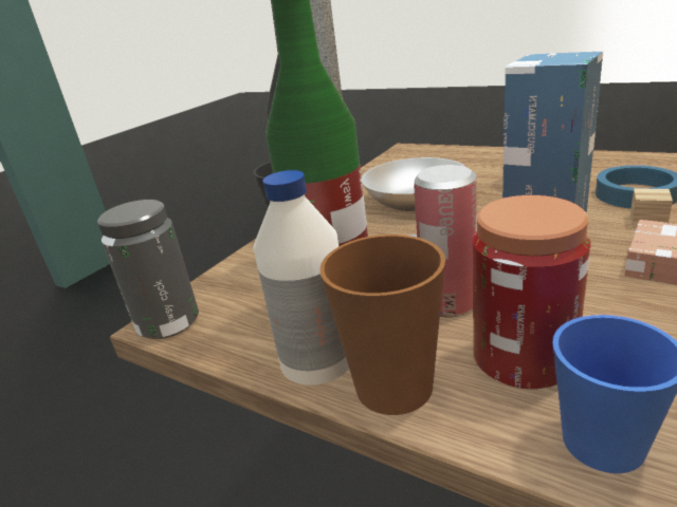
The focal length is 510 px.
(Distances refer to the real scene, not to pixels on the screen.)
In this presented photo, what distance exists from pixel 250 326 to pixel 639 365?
0.333 m

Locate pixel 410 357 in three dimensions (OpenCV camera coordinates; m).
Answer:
(0.050, 0.071, 0.347)

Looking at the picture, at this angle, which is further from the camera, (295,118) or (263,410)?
(263,410)

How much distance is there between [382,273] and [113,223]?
0.242 metres

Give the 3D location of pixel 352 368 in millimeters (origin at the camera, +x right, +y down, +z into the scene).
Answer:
(10, 84, 372)

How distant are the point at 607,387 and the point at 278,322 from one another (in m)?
0.230

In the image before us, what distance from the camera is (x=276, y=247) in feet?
1.205

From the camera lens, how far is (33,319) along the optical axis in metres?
1.962

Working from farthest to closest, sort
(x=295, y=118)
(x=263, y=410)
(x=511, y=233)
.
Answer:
(x=263, y=410) → (x=295, y=118) → (x=511, y=233)

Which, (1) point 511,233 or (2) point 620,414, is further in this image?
(1) point 511,233

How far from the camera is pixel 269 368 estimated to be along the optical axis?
0.445 meters

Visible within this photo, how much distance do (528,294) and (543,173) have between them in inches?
8.60

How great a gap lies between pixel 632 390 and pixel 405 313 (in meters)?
0.130

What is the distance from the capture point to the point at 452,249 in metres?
0.439

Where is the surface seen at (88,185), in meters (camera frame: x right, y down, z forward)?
(-1.072, -0.292, 2.177)

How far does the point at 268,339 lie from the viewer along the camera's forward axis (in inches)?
19.00

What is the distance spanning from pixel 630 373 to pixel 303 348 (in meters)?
0.229

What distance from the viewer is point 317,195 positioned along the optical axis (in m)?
0.414

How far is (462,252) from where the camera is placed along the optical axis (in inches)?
17.42

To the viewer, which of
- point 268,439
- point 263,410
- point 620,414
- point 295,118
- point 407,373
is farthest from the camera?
point 268,439

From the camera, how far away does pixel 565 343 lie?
0.325 metres

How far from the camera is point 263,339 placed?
48.3cm

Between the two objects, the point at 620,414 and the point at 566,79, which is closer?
the point at 620,414
